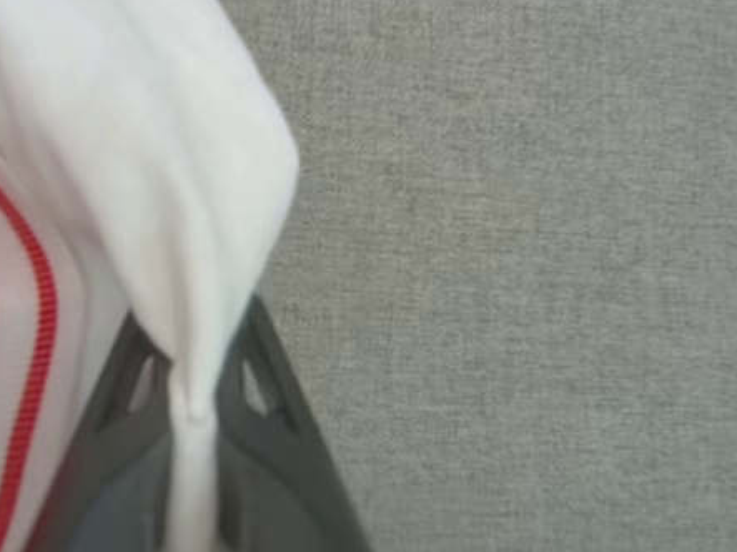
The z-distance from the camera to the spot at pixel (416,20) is 0.167 meters.
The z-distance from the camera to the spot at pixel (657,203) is 0.190 meters.
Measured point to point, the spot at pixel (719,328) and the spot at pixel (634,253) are 0.026 meters apart.
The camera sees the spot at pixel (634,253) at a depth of 0.186 meters.
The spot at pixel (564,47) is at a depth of 0.182 meters.
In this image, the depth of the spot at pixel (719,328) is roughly 0.194 meters.
